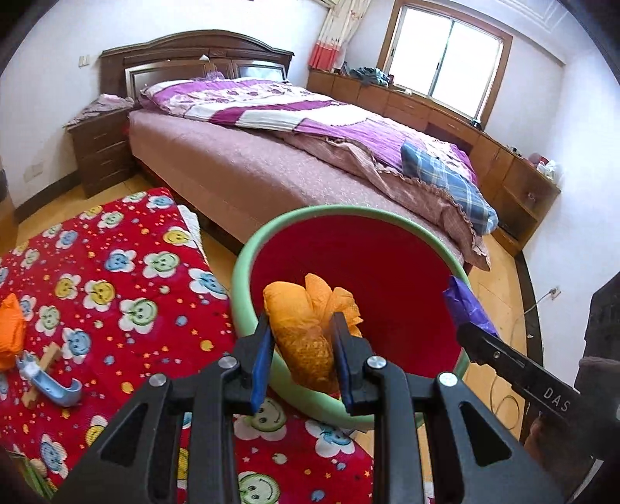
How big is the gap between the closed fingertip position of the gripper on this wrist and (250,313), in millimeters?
47

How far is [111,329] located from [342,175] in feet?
2.16

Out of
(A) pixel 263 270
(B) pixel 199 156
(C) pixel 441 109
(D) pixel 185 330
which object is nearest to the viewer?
(D) pixel 185 330

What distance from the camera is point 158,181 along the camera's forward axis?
1.08 m

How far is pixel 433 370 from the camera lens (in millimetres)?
207

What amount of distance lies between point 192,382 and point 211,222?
92.5 centimetres

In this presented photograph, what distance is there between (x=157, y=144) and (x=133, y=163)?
552 mm

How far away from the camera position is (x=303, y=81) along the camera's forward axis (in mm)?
2574

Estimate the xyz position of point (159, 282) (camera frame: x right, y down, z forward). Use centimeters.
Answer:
(-13.2, 2.3, 18.2)

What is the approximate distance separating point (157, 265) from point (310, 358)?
0.18 m

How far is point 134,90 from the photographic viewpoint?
3.285 feet

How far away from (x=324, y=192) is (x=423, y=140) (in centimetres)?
120.2

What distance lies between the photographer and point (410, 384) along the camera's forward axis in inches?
2.73

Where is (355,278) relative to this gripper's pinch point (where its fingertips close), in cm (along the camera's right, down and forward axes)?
(6.9, -0.4, 20.3)

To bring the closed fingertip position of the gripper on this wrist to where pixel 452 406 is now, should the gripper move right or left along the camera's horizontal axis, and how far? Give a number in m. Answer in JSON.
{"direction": "right", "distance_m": 0.044}

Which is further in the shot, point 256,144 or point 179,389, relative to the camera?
point 256,144

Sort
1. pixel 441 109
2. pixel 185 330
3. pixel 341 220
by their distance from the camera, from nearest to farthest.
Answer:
pixel 185 330 → pixel 341 220 → pixel 441 109

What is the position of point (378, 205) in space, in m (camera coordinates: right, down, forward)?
(0.180, -0.129, 0.573)

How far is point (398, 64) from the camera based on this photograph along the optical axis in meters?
2.25

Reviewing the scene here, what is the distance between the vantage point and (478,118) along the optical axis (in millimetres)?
1972

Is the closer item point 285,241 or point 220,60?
point 285,241

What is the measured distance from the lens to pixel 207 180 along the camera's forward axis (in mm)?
777

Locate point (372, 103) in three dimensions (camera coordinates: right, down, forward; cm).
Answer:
(79.2, -184.3, 236.9)

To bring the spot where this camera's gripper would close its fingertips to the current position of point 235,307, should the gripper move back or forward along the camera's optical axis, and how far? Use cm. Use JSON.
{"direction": "forward", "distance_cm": 3.0}

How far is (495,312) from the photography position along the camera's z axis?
1044 millimetres

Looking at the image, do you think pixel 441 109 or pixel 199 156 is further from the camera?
pixel 441 109

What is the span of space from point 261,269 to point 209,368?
15.7 centimetres
